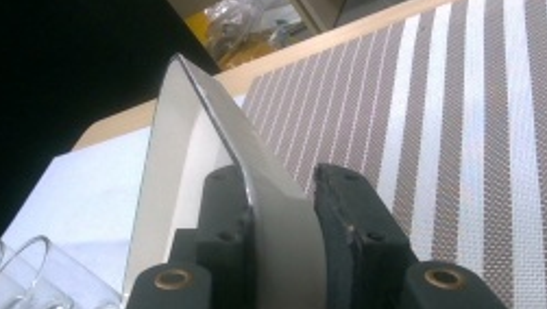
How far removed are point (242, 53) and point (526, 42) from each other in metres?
1.941

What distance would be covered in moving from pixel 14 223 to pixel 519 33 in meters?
0.608

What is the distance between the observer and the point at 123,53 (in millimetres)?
1550

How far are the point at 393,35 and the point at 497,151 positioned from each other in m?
0.153

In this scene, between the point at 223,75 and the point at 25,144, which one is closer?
the point at 223,75

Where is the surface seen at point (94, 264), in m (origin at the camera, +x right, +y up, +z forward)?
(-0.159, -0.098, 0.407)

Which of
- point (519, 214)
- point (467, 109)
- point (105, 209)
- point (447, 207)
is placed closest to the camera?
point (519, 214)

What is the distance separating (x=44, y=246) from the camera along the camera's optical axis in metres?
0.291

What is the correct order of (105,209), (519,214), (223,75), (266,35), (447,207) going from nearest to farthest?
1. (519,214)
2. (447,207)
3. (105,209)
4. (223,75)
5. (266,35)

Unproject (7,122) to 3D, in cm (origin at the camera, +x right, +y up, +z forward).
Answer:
(-77.2, 9.2, 131.7)

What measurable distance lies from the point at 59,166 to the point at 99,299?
1.349ft

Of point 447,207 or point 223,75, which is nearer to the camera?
point 447,207

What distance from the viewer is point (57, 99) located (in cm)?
144.3

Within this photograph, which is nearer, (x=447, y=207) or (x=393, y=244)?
(x=393, y=244)

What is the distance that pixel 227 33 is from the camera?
231.7cm

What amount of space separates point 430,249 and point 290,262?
15.9 centimetres

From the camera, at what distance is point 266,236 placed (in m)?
0.084

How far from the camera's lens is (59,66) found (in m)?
1.456

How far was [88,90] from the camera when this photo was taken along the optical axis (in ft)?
5.006

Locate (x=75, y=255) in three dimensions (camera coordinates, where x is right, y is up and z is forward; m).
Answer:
(-0.192, -0.098, 0.441)

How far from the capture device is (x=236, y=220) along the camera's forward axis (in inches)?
3.18

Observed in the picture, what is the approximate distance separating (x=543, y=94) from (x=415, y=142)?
0.066 m

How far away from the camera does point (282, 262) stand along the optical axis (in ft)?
0.273
